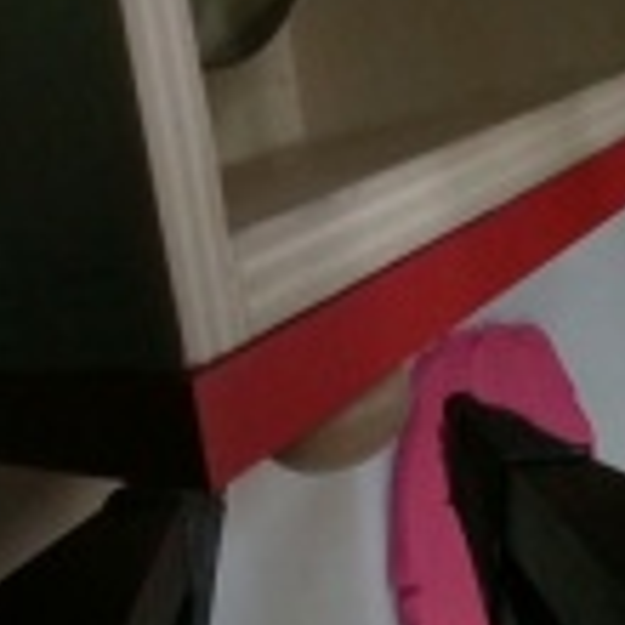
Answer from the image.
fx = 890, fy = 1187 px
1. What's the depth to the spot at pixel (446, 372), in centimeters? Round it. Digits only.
24
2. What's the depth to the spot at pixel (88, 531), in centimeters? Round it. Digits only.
11
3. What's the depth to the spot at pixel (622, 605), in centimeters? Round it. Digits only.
8
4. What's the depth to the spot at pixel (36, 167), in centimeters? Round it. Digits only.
8
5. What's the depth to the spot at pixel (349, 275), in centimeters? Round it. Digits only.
9
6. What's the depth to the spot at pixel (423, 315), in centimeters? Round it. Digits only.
9
